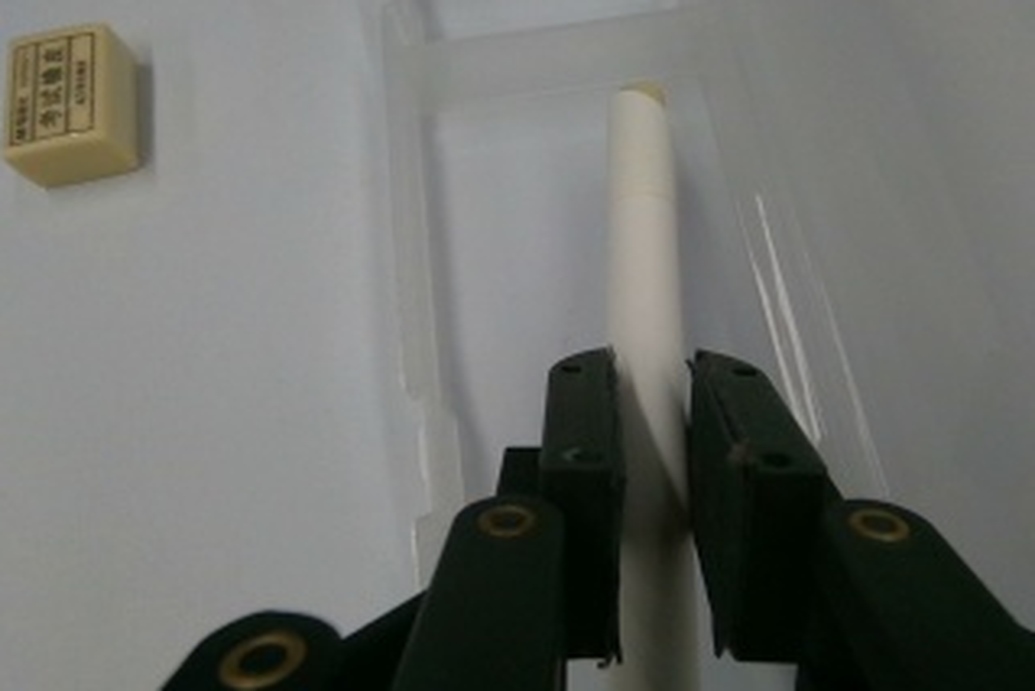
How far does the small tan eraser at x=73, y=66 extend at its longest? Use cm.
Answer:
Approximately 3.5 cm
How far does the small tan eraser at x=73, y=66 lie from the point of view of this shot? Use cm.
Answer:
Approximately 15.5 cm
